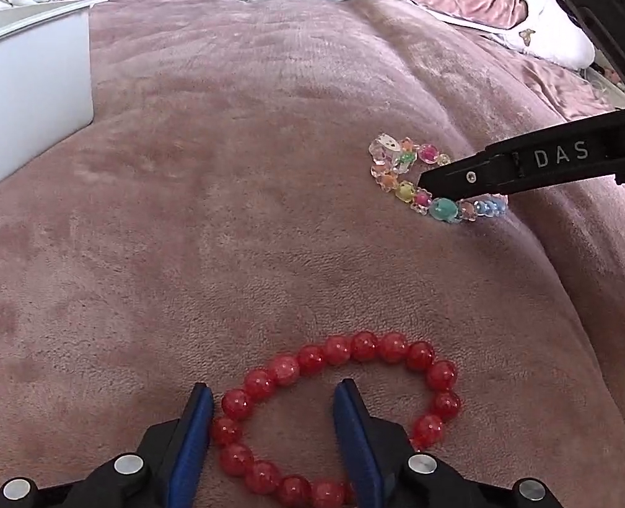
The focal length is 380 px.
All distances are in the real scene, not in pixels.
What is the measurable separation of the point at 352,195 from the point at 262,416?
10.5cm

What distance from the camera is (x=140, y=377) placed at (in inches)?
4.24

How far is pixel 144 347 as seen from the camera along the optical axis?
0.377 feet

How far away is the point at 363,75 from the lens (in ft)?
0.94

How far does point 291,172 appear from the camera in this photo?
0.596ft

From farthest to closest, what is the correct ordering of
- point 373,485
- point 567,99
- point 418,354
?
1. point 567,99
2. point 418,354
3. point 373,485

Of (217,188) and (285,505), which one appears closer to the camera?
(285,505)

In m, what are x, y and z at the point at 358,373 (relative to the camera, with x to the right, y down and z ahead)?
(0.015, 0.037, 0.115)

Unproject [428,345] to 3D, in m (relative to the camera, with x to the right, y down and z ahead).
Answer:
(0.038, 0.029, 0.117)

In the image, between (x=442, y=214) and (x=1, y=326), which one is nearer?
(x=1, y=326)

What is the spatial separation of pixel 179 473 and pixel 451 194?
0.16 m

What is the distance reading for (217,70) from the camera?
283mm

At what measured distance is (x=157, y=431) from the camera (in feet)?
0.26

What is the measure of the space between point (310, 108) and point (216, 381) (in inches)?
7.19

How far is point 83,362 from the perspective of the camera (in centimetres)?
10.7

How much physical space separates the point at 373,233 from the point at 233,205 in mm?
62

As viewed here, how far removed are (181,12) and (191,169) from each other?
49.1cm

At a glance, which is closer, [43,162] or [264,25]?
[43,162]

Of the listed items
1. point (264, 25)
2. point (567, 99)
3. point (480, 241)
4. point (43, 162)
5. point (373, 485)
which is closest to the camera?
point (373, 485)

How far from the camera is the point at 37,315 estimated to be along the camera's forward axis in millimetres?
114

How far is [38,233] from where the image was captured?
14.1cm

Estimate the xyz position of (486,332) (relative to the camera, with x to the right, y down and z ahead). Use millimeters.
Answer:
(65, 27, 128)

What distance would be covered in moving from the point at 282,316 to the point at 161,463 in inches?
2.62
